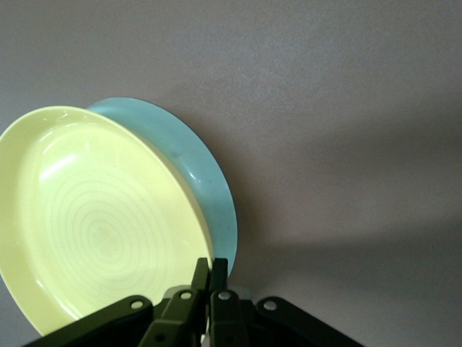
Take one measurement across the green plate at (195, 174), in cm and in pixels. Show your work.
Physical size ≈ 12.8 cm
Edge pixels: (122, 98), (237, 233)
Size in pixels = √((237 - 122)² + (233 - 98)²) = 177 px
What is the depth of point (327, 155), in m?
0.157
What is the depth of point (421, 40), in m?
0.129
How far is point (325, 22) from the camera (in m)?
0.143
